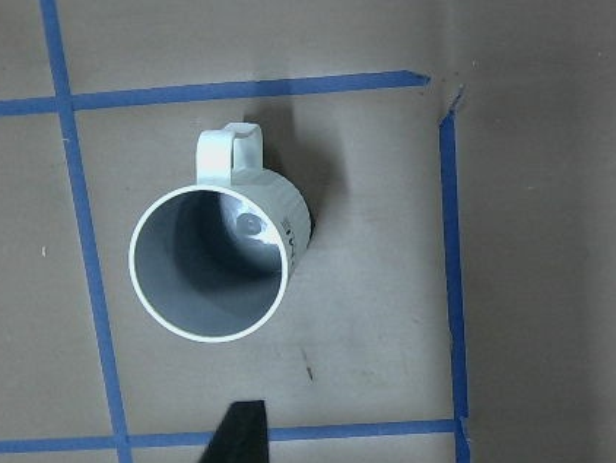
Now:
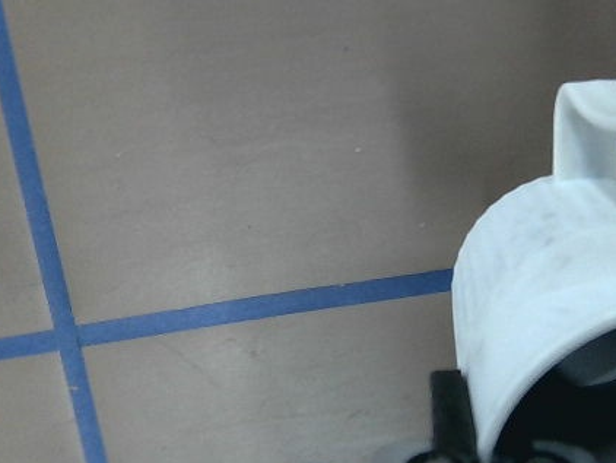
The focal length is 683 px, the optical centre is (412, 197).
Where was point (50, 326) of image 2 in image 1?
[52, 93]
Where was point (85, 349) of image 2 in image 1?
[76, 112]
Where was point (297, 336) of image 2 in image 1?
[226, 115]
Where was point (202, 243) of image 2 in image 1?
[163, 41]
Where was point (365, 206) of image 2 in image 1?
[279, 24]
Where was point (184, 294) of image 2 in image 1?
[149, 77]
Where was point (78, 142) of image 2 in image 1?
out of view
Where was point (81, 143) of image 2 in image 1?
out of view
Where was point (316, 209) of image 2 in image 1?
[244, 23]
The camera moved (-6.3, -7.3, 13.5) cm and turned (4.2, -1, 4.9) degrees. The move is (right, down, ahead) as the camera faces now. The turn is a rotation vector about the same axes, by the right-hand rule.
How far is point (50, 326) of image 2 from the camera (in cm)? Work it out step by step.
In image 1: (52, 93)
Lens distortion: small
Corrected for the turn = (52, 93) rotated by (-4.2, 1, -4.9) degrees = (64, 174)
Disparity in y = 174 − 326 = -152 px
Pixels from centre = 174 − 197 = -23 px
Depth = (focal length × move down − pixels from centre × move ahead) / disparity = (683 × (-7.3) − (-23) × 13.5) / (-152) = (-4985.9 − (-310.5)) / (-152) = -4675.4 / (-152) = 30.8 cm
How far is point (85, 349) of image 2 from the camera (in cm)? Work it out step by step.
In image 1: (76, 112)
Lens distortion: small
Corrected for the turn = (76, 112) rotated by (-4.2, 1, -4.9) degrees = (88, 191)
Disparity in y = 191 − 349 = -158 px
Pixels from centre = 191 − 197 = -6 px
Depth = (focal length × move down − pixels from centre × move ahead) / disparity = (683 × (-7.3) − (-6) × 13.5) / (-158) = (-4985.9 − (-81)) / (-158) = -4904.9 / (-158) = 31.0 cm
